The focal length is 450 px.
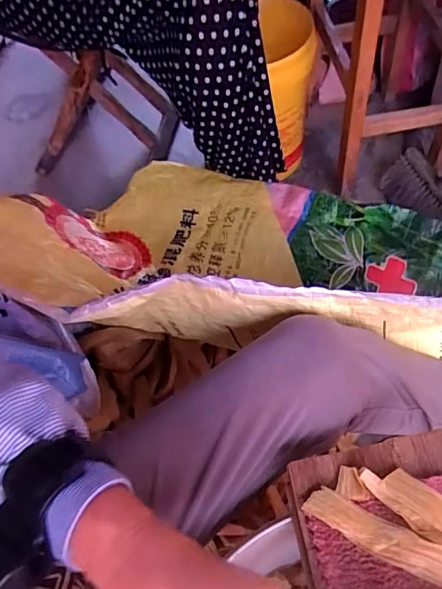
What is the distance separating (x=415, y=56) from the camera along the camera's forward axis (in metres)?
1.089

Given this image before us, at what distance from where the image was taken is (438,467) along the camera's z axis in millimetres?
338

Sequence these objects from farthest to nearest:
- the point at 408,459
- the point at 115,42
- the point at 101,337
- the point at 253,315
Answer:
1. the point at 115,42
2. the point at 101,337
3. the point at 253,315
4. the point at 408,459

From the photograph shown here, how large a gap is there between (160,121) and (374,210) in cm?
66.4

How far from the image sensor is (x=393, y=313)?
420 mm

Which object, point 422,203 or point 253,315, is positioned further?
point 422,203

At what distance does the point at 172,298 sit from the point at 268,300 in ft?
0.400

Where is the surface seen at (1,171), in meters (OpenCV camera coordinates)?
(-0.493, -0.254, 1.191)

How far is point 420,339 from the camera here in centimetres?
51.6

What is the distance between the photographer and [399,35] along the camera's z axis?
1.079 metres

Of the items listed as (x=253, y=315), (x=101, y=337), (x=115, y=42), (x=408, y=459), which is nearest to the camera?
(x=408, y=459)

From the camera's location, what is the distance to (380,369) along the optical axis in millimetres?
427

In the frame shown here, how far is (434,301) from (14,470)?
0.324 metres

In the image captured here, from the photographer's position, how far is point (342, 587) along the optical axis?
0.936 ft

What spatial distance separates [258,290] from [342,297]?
0.249 feet

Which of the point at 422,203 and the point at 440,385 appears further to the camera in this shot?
the point at 422,203

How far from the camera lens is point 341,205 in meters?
0.731

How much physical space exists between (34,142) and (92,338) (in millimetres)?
707

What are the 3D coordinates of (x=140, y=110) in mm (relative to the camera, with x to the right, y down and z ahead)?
(-173, -398, 1192)

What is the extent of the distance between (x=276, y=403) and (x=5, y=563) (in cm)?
22.6

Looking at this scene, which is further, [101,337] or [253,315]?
[101,337]

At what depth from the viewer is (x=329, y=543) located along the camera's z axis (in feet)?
1.004

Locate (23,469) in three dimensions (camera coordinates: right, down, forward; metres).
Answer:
(-0.104, 0.095, 0.238)
